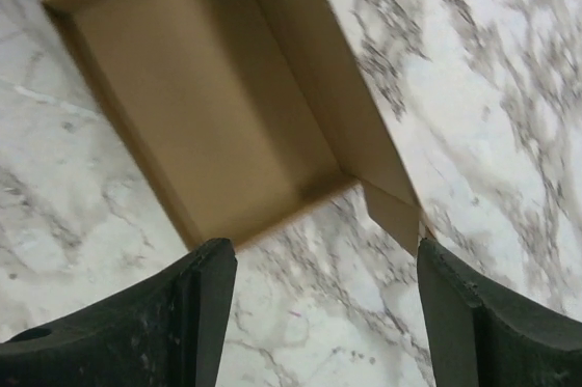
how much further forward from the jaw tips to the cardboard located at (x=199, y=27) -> 217 millimetres
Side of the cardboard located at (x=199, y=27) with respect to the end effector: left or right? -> Left
